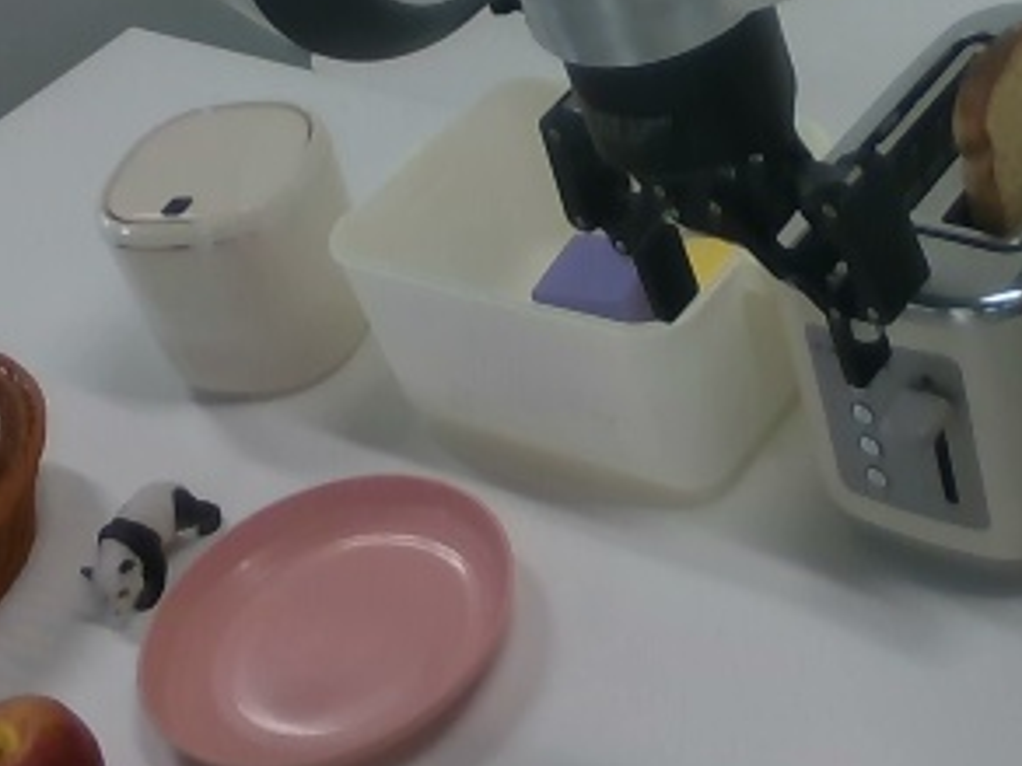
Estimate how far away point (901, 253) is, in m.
0.742
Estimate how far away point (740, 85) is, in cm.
70.3
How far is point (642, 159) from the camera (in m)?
0.717
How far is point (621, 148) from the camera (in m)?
0.719
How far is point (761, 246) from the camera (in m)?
0.746
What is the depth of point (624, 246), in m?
0.813
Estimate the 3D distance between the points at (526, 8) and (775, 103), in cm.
9.2
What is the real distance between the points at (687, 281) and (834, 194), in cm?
14.4
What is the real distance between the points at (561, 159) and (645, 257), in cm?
5.2
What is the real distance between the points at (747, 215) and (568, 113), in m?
0.085
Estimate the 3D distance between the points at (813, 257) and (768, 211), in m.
0.025
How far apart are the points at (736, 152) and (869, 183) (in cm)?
4.7
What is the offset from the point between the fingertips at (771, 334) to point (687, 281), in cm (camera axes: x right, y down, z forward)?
-3.2, -1.8, 2.5
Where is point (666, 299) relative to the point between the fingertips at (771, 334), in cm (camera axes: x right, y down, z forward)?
-4.0, -1.2, 1.7
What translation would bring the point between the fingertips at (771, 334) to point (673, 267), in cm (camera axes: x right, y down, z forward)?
-3.8, -2.5, 1.6
